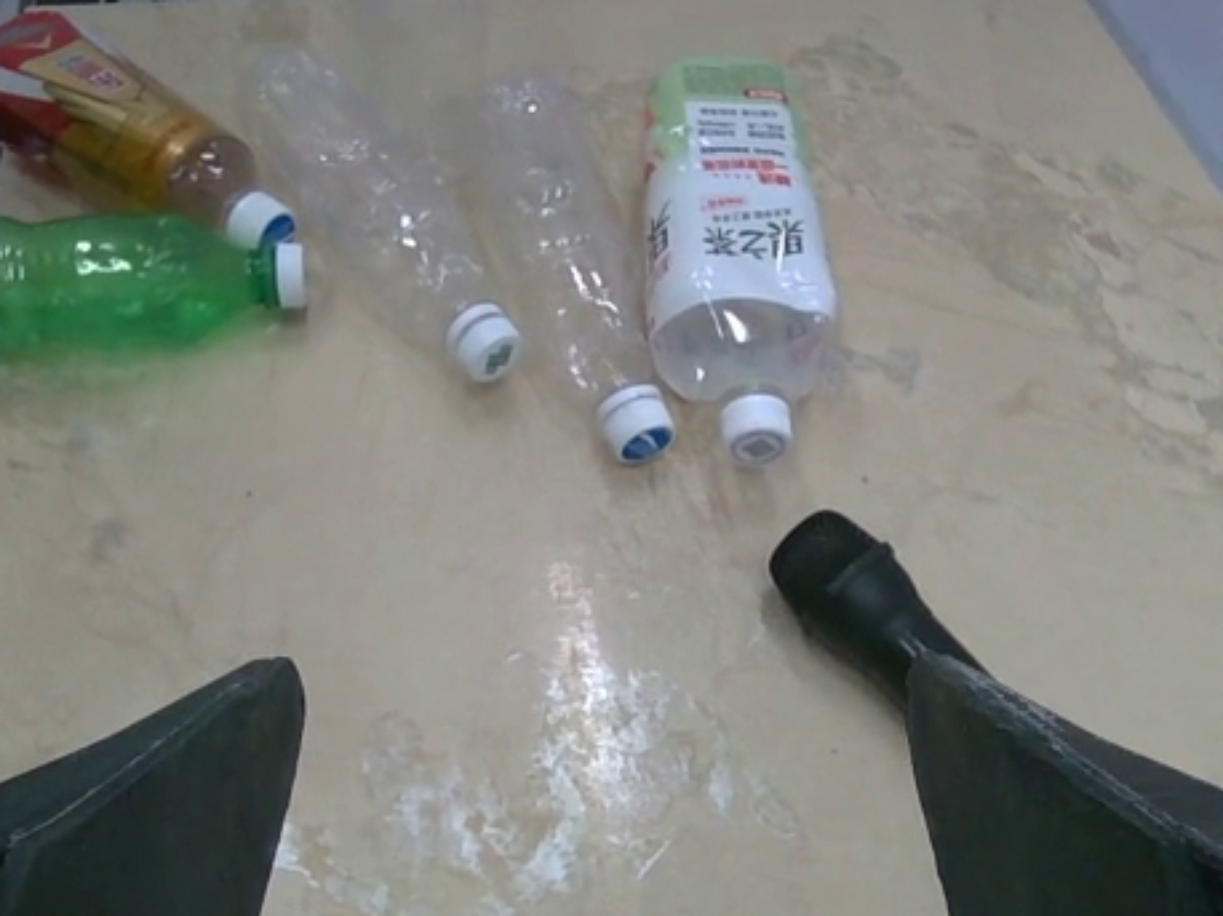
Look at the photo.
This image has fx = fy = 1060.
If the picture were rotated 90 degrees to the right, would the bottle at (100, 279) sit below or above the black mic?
Above.

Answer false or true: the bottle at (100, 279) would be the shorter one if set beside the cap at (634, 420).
False.

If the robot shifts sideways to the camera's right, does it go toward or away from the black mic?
Toward.

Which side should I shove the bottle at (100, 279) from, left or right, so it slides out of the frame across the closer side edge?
Right.

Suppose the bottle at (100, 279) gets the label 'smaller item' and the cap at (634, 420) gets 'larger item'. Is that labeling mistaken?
Yes.

